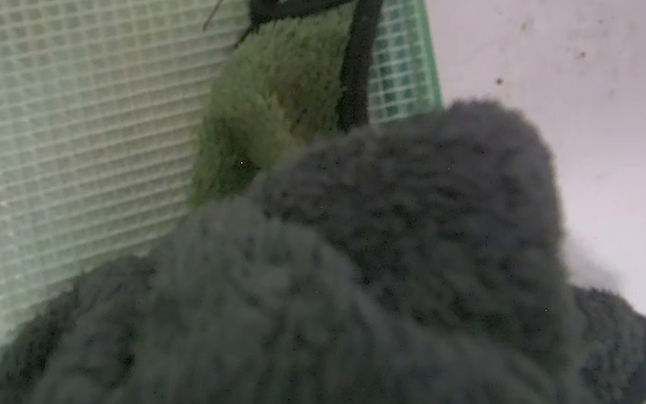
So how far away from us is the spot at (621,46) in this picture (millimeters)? 158 millimeters.
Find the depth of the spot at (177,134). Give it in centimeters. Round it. 11 centimeters.
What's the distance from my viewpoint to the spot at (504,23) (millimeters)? 139 millimeters.
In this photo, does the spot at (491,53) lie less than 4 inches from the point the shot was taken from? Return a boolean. False
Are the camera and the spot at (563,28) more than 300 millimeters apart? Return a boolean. False
